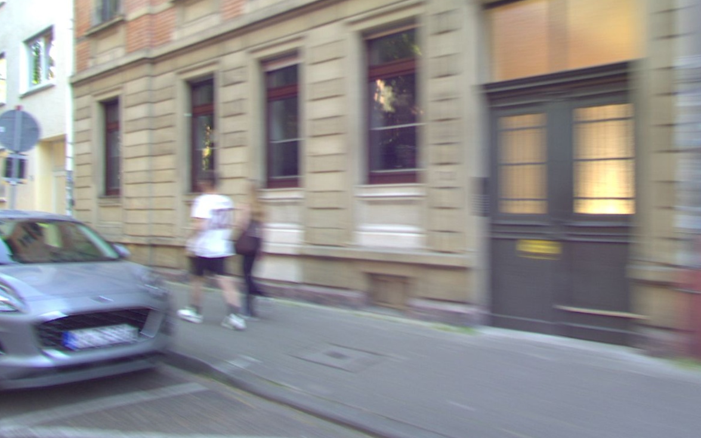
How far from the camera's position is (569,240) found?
19.6 ft

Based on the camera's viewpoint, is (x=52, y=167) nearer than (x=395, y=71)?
No

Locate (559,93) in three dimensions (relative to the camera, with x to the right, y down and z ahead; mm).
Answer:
(2179, -1272, 6050)

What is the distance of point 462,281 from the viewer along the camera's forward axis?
661cm

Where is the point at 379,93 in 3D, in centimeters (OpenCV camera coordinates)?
(41, -170, 822)

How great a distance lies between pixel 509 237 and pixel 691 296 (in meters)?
1.94

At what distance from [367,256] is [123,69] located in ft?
24.1

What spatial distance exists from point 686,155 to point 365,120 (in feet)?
13.3

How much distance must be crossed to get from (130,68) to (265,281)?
21.8 feet

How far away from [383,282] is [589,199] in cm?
287

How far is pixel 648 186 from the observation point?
5.43 metres

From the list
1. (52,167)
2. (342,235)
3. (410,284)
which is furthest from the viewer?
(52,167)

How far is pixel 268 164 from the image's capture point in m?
9.51

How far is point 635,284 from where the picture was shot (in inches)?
217

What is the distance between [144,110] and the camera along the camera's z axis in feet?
37.7

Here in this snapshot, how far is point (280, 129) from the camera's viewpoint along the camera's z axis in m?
9.81

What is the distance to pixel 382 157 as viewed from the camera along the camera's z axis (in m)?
7.95

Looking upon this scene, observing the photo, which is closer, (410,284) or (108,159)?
(410,284)

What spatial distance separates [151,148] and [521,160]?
25.1ft

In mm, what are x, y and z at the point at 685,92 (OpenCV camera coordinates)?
(2910, -1062, 4970)

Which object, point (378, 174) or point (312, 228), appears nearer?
point (378, 174)

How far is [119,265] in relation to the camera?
566cm

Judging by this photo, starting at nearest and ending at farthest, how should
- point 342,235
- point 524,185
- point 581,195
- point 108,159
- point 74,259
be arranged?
1. point 74,259
2. point 581,195
3. point 524,185
4. point 342,235
5. point 108,159
